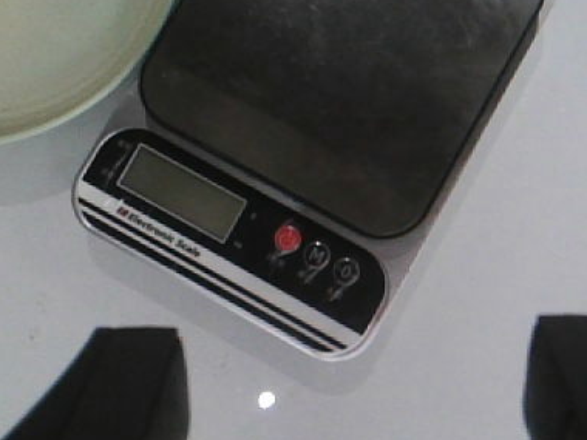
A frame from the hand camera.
Prompt: Is the camera more than 0.6 m away from the point at x=281, y=190?
A: No
B: Yes
Response: A

Prompt: Is the point at x=149, y=343 at a shallower depth than the point at x=68, y=304?
A: Yes
B: No
Response: A

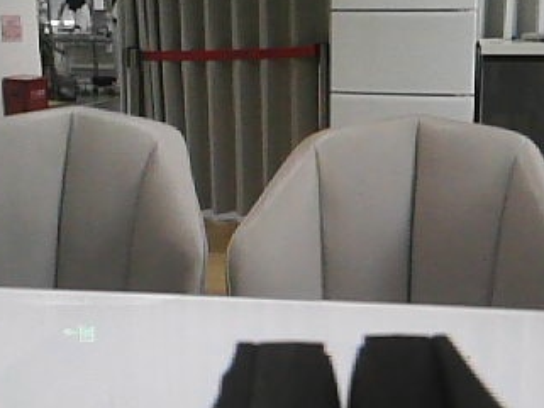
Prompt: Is the camera more than 2 m away from the point at x=256, y=226?
A: Yes
B: No
Response: B

Prompt: Is the point at x=7, y=346 at a shallower depth than the point at x=300, y=153?
A: No
B: Yes
Response: B

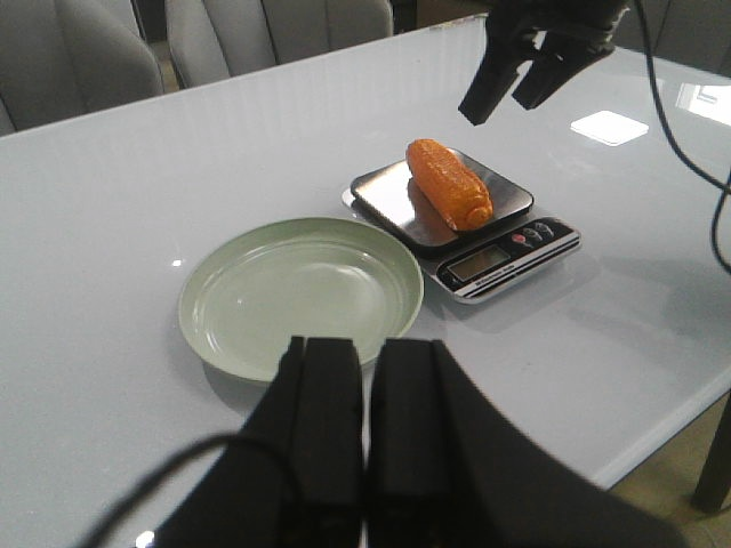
Prompt: Is the camera more than 0.6 m away from the point at x=579, y=317?
A: No
B: Yes
Response: A

Prompt: Is the point at x=383, y=270 at a shallower depth than the point at x=337, y=39?
A: No
B: Yes
Response: B

